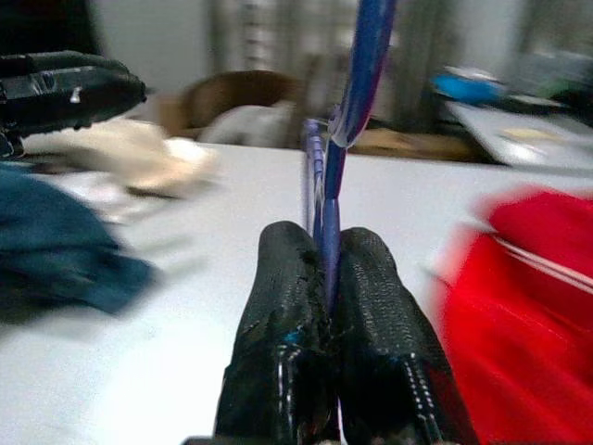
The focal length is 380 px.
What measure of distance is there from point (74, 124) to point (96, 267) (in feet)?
0.478

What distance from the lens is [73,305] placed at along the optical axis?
0.972ft

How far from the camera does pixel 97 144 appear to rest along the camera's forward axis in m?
0.467

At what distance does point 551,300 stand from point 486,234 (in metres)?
0.076

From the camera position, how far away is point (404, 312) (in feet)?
0.209

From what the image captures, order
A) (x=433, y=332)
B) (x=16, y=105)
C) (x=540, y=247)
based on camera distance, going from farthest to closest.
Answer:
(x=540, y=247) → (x=16, y=105) → (x=433, y=332)

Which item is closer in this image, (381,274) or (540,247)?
(381,274)

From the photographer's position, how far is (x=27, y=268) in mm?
285

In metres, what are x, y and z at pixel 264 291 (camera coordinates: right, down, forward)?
(-0.006, 0.013, 0.068)

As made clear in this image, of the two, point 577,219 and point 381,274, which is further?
point 577,219

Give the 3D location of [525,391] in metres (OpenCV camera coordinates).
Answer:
(0.106, 0.081, 0.173)

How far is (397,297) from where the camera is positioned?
6.7 centimetres

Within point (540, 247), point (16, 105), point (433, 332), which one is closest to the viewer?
point (433, 332)

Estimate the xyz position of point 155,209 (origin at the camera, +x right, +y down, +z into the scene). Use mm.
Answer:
(-174, -11, 462)

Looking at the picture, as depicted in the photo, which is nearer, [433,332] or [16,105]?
[433,332]

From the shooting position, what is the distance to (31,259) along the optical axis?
11.20 inches

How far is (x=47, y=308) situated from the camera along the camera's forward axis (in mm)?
293

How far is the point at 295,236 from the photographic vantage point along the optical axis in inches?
3.31

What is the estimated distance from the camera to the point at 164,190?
491 mm

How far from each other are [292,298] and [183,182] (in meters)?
0.497

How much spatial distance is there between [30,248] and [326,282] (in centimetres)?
29.2

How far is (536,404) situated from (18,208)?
343 mm

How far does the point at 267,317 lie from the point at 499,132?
3.245 ft
